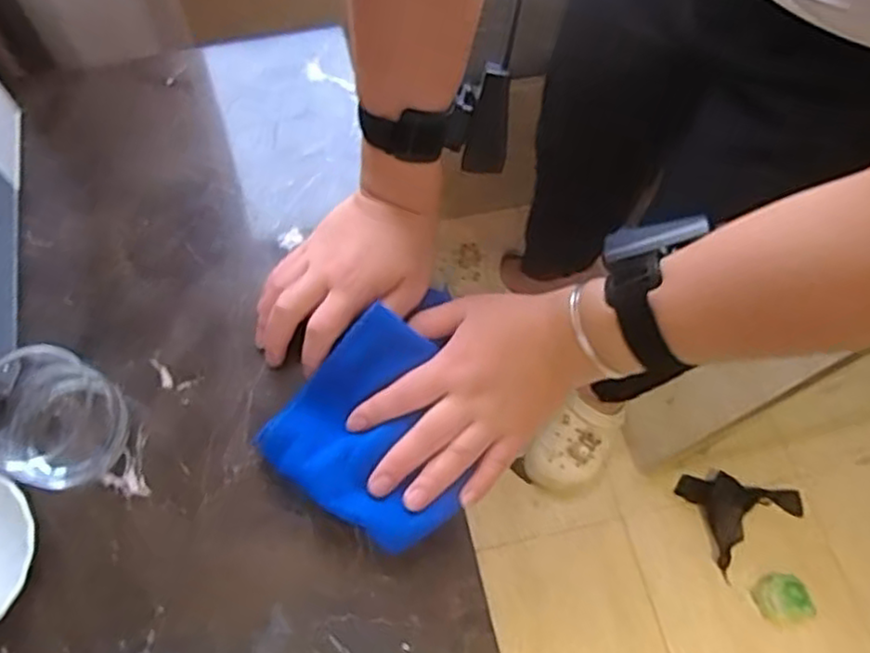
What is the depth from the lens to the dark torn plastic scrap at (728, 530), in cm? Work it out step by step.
Opposite edges: (673, 488), (726, 578)
Physical span parallel to the image plane ≈ 16.3 cm
Apparent span = √((726 - 673)² + (578 - 488)²) = 104 px
Focal length ≈ 690 px
Distance from the camera = focal length · physical span / apparent span = 690 · 16.3 / 104 = 108.1 cm
